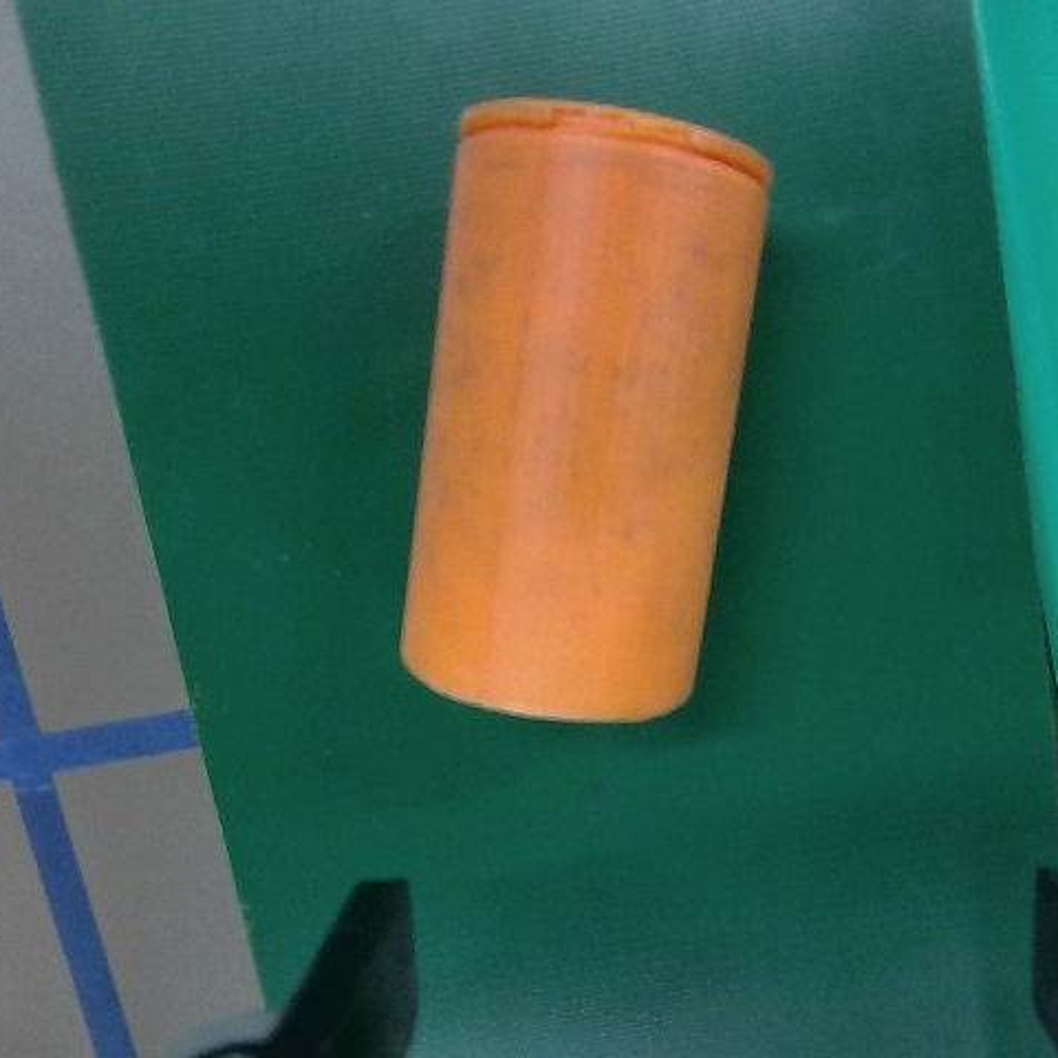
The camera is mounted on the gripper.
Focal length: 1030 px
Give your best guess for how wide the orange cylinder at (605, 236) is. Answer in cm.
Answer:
4.4 cm
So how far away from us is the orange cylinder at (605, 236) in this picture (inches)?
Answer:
5.2 in
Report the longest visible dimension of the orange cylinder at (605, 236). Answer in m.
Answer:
0.081 m
